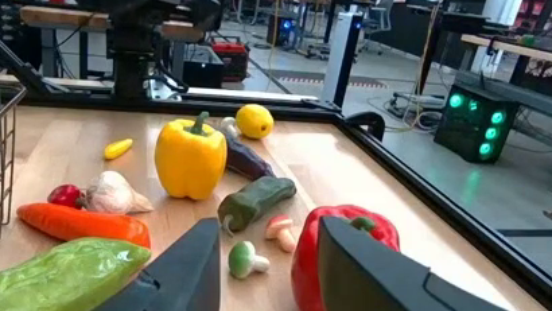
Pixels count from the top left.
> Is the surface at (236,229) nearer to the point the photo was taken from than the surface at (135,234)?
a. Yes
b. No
b
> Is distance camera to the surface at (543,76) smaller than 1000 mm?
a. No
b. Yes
a
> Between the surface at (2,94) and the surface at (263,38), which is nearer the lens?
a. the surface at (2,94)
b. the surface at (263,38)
a
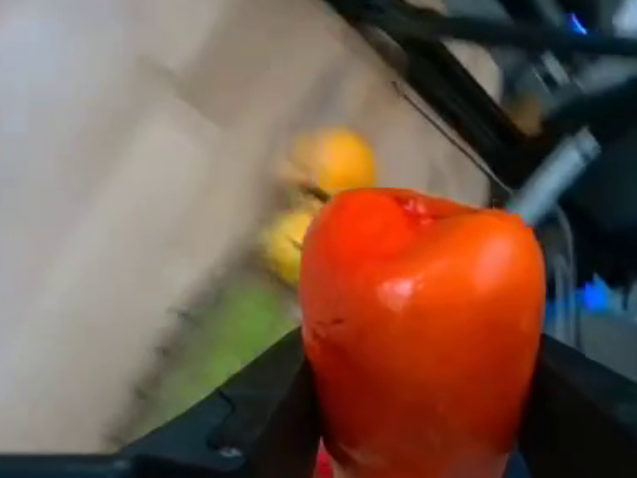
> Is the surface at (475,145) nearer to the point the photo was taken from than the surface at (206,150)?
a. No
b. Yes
a
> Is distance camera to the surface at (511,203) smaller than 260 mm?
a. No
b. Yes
a
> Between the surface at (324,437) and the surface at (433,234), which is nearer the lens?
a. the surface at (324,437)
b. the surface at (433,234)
b
